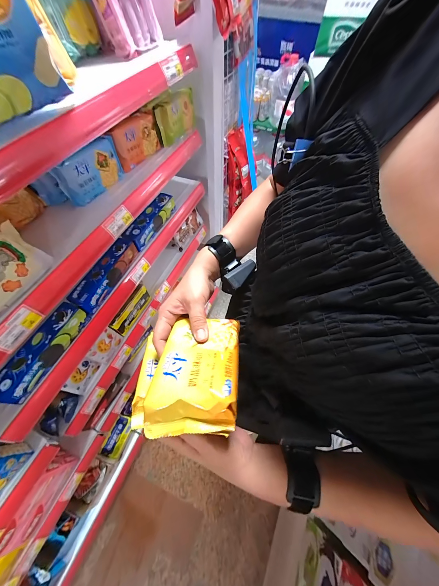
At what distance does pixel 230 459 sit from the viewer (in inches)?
10.15

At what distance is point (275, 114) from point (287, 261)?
6.465 ft

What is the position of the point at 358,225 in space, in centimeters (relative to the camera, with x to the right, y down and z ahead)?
(9.9, -4.8, 15.1)

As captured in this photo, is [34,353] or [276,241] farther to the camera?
[34,353]

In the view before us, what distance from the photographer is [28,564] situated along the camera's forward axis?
1.986 ft

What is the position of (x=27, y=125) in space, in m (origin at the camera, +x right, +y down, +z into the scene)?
(-0.254, -0.221, 0.282)

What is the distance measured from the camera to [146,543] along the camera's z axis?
3.039 ft

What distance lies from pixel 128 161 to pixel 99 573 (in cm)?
148.8

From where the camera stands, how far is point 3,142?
267 mm

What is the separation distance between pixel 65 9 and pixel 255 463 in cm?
80.5

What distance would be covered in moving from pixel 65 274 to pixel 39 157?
0.195m

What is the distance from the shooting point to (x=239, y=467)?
25.1 centimetres

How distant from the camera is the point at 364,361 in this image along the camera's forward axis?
13.3cm

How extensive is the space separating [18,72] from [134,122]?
29.1 cm

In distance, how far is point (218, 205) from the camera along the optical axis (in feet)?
3.168

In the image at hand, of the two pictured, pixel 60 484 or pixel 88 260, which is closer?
pixel 88 260

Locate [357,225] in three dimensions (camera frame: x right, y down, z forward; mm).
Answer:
(98, -48, 152)

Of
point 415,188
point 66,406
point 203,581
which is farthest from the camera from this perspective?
point 203,581

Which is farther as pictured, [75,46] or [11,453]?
[11,453]

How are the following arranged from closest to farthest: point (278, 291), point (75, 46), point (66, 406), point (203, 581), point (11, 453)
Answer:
point (278, 291) → point (75, 46) → point (11, 453) → point (66, 406) → point (203, 581)

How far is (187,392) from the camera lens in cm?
21.0

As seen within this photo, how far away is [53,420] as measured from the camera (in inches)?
21.44

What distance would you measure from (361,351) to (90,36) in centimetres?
71.6
